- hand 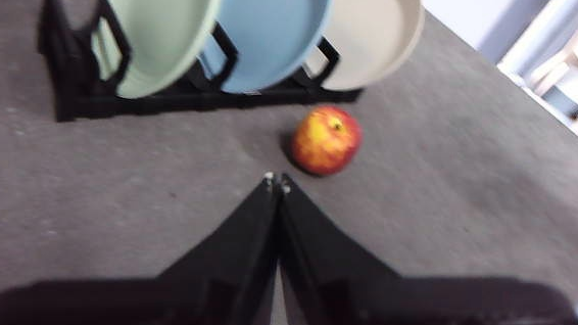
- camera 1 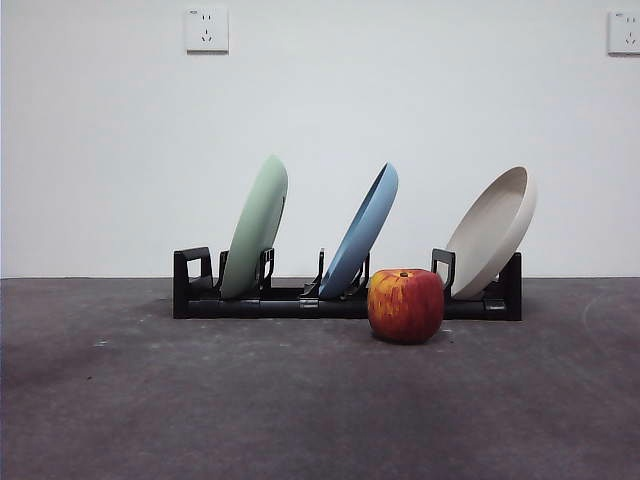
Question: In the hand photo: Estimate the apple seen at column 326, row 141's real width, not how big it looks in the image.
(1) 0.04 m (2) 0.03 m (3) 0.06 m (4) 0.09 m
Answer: (3)

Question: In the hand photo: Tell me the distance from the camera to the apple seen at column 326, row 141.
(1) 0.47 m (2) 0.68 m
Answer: (1)

